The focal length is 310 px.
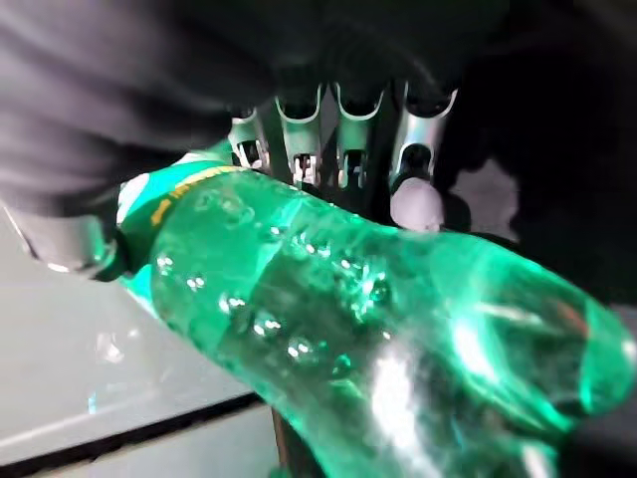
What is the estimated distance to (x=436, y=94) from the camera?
0.09 meters

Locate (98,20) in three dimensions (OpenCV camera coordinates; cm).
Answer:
(-2.5, -2.9, 3.9)

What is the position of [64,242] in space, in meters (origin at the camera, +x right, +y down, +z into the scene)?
(-0.055, -0.003, 0.073)

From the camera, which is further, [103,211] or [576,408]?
[103,211]

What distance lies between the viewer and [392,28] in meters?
0.06

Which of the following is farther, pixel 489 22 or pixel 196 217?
pixel 196 217

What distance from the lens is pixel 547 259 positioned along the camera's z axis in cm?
13.5

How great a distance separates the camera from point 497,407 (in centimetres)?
5.3

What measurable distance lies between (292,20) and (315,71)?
0.089 feet

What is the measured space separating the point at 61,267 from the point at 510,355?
0.335 feet

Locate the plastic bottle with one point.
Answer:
[357, 330]

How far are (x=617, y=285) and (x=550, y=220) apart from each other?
1.34 inches

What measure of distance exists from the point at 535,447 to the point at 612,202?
120 mm

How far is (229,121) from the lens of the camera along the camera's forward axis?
0.07 m

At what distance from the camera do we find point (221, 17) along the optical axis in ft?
0.14

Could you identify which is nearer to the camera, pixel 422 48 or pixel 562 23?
pixel 422 48

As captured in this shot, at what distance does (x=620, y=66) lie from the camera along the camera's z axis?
11.1 cm

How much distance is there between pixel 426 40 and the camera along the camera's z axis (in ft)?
0.20
